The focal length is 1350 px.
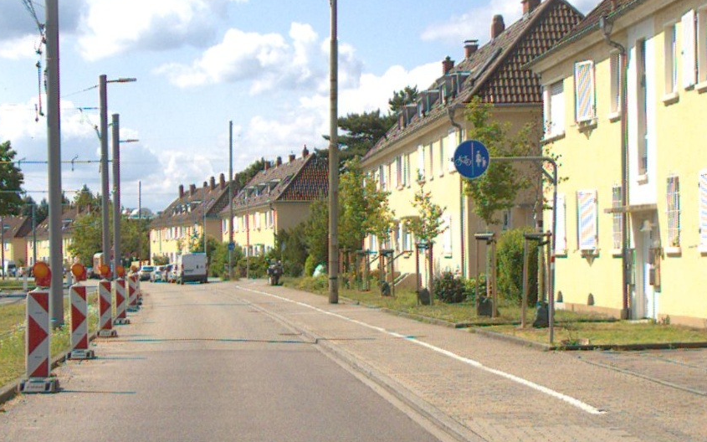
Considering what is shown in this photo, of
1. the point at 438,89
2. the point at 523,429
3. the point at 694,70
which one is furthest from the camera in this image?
the point at 438,89

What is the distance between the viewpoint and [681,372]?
676 inches

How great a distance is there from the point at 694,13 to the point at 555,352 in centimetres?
828

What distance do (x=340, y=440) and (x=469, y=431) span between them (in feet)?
3.93

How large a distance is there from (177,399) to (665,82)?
51.1 feet

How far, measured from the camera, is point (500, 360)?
1962cm

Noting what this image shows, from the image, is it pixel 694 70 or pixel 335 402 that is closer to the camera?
pixel 335 402

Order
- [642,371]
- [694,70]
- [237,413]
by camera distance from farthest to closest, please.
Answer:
1. [694,70]
2. [642,371]
3. [237,413]

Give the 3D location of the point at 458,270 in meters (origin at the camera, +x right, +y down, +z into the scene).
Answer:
(3.51, 1.58, 45.28)

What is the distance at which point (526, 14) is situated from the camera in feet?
173

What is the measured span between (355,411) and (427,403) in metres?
0.88

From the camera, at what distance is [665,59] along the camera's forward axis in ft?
90.5

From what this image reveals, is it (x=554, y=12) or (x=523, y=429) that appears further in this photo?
(x=554, y=12)

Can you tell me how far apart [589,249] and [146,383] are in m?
17.5

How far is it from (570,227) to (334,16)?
1515 cm

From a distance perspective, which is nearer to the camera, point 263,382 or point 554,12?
point 263,382

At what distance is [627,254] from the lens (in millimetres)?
29929

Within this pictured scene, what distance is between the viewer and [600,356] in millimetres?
19770

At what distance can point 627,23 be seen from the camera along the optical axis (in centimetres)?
2947

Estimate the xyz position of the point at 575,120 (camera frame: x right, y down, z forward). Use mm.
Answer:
(5309, -2284, 32956)

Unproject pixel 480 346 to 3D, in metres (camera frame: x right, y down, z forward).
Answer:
(2.09, 1.97, 22.31)

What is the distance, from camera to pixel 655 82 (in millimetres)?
28239

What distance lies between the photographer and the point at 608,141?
1233 inches
